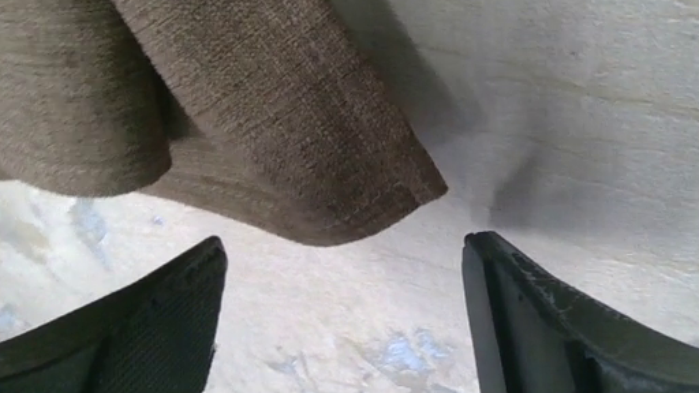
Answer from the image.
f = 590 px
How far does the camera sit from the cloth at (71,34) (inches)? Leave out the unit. 5.0
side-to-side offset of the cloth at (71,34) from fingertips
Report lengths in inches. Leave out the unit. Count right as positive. -2.4
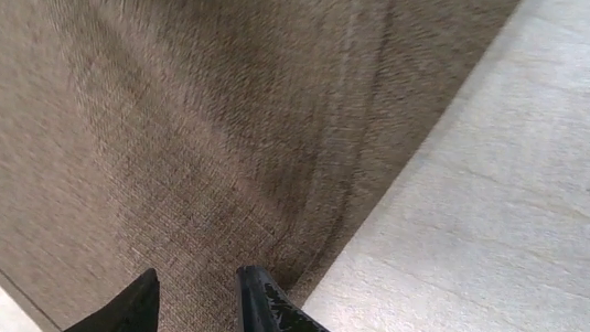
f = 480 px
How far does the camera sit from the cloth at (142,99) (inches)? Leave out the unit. 6.3
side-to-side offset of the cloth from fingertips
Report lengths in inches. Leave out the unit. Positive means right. -0.8
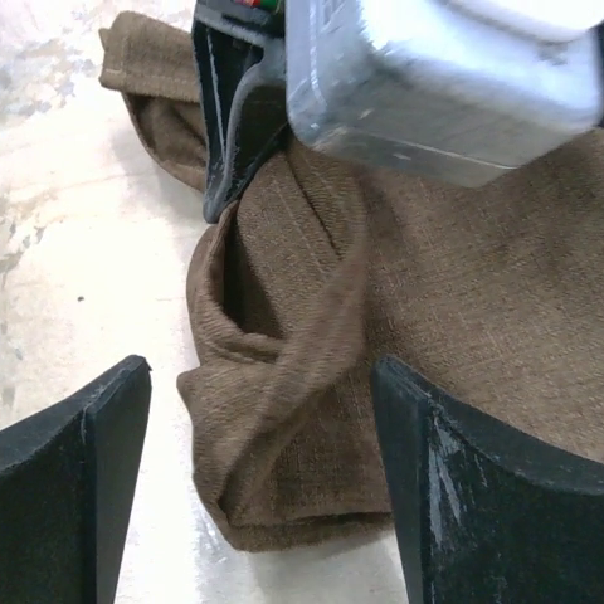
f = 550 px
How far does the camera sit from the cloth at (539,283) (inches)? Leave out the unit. 7.5
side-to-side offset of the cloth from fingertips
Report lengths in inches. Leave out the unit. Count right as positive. 3.8
